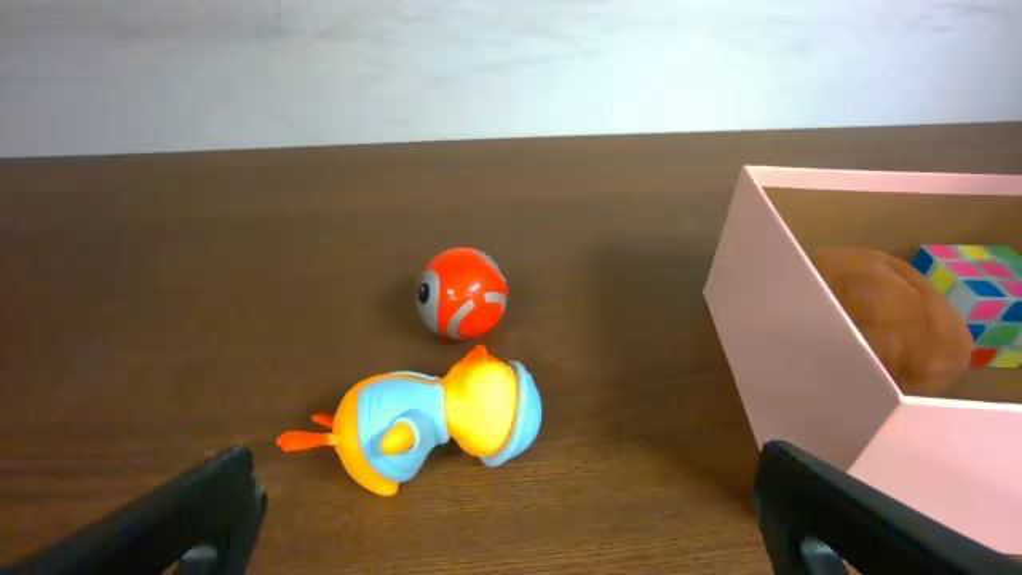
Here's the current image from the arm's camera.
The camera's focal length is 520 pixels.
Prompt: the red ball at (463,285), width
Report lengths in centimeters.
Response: 5.5 centimeters

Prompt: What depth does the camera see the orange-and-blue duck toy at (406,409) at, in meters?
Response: 0.237 meters

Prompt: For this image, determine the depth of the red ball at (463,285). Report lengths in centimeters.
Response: 31.1 centimeters

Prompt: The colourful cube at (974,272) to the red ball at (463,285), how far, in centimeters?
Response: 30.7 centimeters

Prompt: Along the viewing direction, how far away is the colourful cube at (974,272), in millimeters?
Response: 308 millimeters

